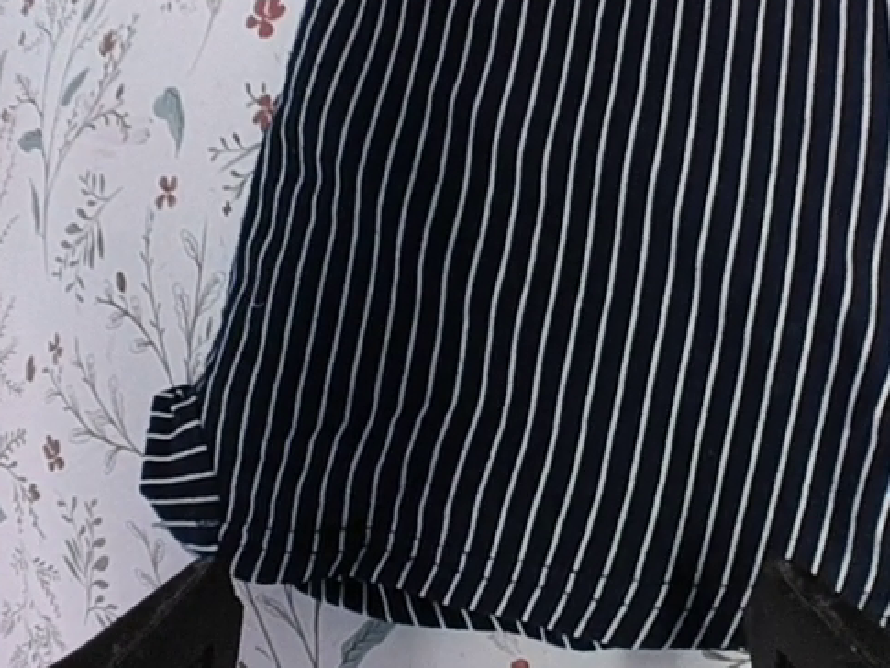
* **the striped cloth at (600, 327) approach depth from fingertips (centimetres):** 5.7
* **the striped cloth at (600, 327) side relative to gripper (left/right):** right
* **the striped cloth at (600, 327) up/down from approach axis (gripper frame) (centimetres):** 2.0 up
